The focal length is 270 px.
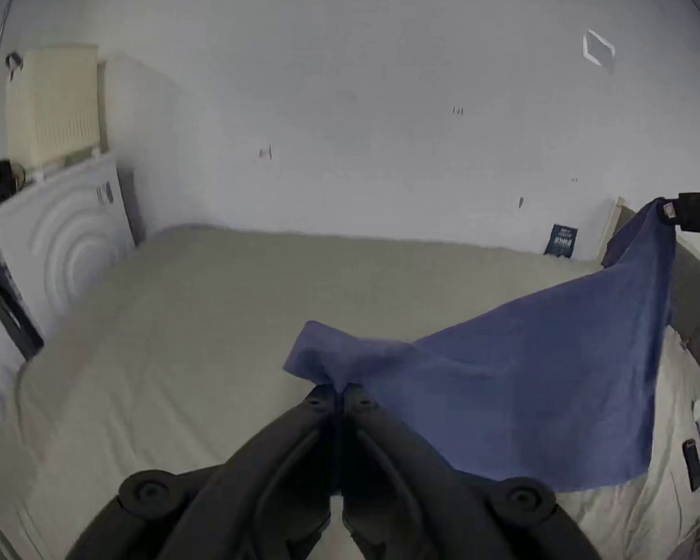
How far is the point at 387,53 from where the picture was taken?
0.626 m

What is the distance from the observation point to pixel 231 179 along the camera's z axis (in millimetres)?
859

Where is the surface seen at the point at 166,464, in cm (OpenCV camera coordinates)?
(-25.3, 26.1, 25.1)

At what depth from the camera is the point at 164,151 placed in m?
0.781

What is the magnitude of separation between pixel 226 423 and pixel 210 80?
995mm

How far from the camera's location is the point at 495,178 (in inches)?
33.44

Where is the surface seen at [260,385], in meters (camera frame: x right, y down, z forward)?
(-0.143, 0.171, 0.391)

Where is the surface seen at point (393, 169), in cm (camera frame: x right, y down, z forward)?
(14.9, -37.5, 84.7)

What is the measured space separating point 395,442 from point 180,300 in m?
0.625

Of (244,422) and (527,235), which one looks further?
(527,235)

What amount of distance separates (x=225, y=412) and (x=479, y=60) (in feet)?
3.782

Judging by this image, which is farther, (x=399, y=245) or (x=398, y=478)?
(x=399, y=245)

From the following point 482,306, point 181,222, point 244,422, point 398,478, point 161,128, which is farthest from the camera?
point 181,222

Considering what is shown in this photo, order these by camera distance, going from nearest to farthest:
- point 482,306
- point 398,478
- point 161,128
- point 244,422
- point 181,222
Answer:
point 398,478
point 244,422
point 482,306
point 161,128
point 181,222

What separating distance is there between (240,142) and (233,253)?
1.312 ft

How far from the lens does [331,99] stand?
0.718 meters

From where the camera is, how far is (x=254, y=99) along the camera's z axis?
0.708 metres

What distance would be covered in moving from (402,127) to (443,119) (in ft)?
0.484

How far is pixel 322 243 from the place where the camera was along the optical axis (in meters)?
0.849

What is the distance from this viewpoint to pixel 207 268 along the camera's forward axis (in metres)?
0.665

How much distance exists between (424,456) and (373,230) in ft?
3.083

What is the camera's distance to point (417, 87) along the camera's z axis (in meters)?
0.688

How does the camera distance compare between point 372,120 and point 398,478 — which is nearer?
point 398,478
